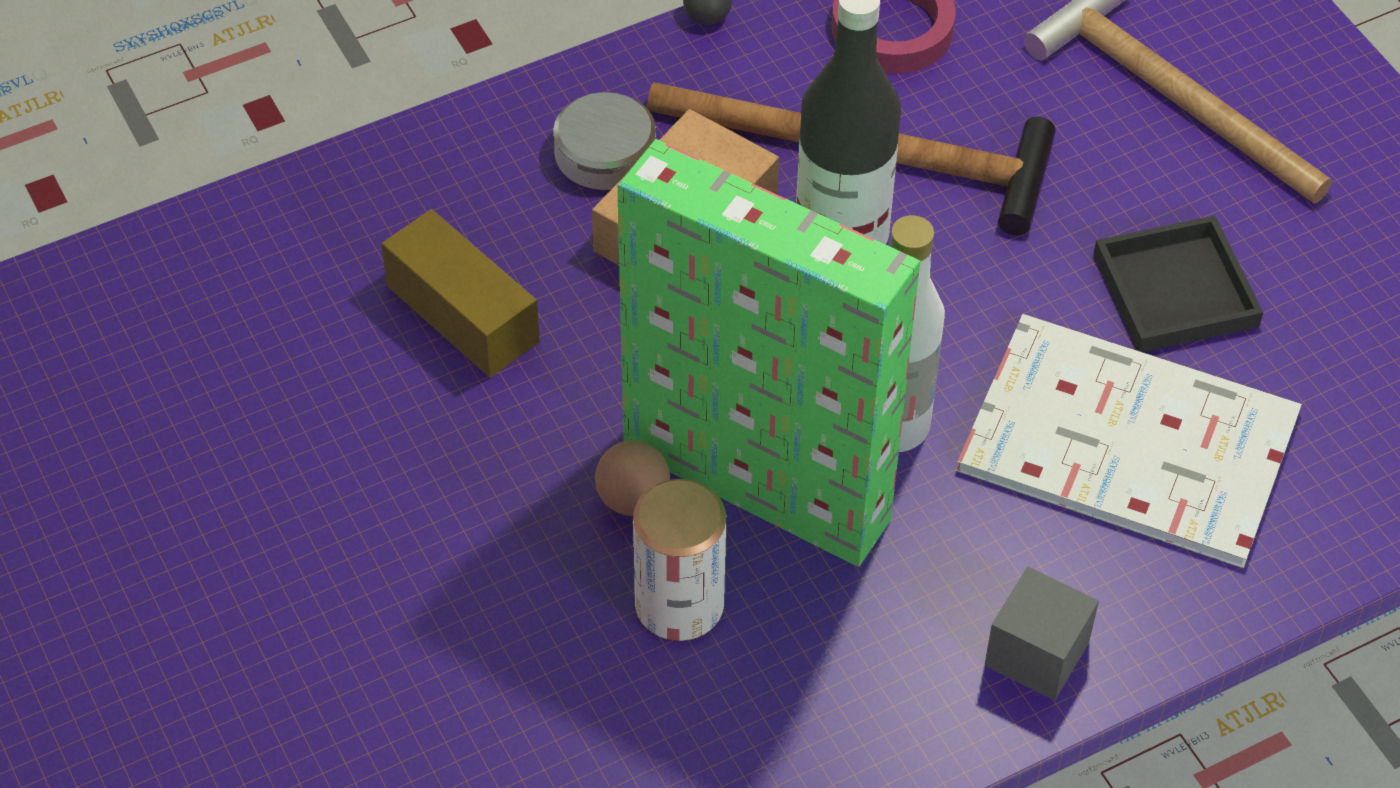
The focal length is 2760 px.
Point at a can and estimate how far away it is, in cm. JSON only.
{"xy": [679, 559], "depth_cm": 194.2}
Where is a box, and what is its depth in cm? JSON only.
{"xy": [461, 292], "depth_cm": 215.7}
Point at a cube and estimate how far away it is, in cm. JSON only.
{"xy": [1041, 633], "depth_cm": 197.4}
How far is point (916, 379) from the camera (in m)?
2.065
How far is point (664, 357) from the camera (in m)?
2.010
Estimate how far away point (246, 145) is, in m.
3.237
